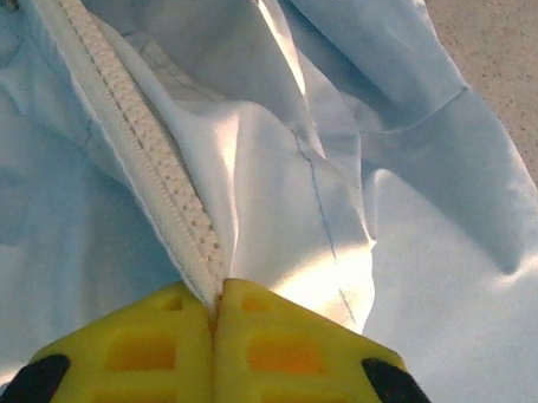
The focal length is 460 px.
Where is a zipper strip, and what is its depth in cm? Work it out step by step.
Position in the image: (141, 142)
Opposite edges: (104, 131), (148, 108)
Apparent size = √((148 − 104)² + (131 − 108)²) = 50 px
True size ≈ 1.0 cm
Distance from the camera = focal length × true size / apparent size = 460 × 1.0 / 50 = 9.2 cm
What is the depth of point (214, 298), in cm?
8.0
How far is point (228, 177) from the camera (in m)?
0.095
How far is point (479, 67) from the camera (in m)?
0.328
